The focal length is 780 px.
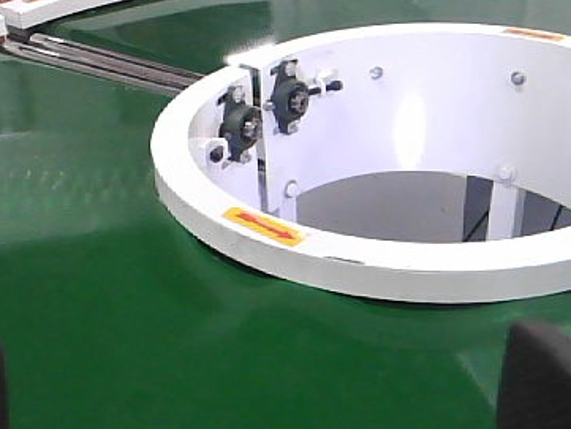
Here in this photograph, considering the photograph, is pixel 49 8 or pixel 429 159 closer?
pixel 429 159

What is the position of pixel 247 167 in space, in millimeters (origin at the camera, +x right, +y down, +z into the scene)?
(-51, -63, 1036)

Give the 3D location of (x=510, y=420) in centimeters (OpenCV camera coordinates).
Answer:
(3.4, 3.1, 12.2)

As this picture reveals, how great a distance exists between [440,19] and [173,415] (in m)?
0.954

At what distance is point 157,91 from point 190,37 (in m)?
0.242

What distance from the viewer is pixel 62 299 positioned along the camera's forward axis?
657mm

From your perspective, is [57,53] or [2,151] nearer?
[2,151]

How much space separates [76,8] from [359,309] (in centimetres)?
99.2

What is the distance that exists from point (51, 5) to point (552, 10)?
0.865 metres

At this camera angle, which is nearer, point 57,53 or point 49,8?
point 57,53

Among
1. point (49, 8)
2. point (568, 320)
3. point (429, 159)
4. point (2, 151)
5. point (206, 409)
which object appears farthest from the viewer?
point (49, 8)

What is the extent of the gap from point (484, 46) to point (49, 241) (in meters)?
0.676

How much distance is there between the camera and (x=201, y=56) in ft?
3.943

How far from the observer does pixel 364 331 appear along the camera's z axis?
0.609m

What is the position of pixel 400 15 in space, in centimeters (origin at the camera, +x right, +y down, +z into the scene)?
(19.8, -34.4, 134.0)

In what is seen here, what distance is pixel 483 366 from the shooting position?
0.572 meters

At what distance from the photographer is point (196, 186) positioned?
0.736 m

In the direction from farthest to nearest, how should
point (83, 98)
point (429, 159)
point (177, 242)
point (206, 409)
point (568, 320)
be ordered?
point (429, 159)
point (83, 98)
point (177, 242)
point (568, 320)
point (206, 409)

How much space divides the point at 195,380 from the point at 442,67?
0.715 m

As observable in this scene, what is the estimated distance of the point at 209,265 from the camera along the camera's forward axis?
0.693 m

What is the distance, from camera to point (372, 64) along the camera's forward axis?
3.716 ft

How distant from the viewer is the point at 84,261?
0.703 metres

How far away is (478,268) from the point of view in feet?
2.007
